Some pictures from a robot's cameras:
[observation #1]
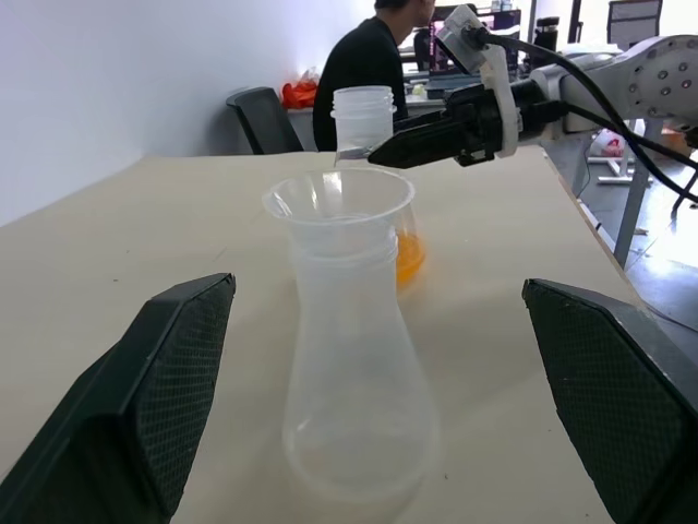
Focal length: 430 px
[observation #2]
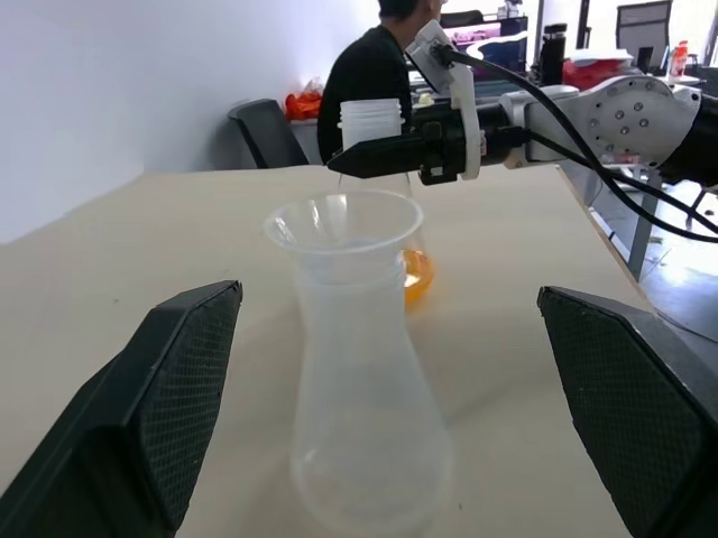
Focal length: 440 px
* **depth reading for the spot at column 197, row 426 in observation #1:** 75 mm.
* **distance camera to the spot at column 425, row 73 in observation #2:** 294 mm.
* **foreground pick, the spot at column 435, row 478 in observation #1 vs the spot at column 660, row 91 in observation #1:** The spot at column 435, row 478 in observation #1.
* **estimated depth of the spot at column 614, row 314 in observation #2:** 76 mm.
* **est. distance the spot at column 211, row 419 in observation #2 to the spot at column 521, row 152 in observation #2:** 301 mm.
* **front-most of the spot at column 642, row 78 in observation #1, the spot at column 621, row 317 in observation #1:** The spot at column 621, row 317 in observation #1.
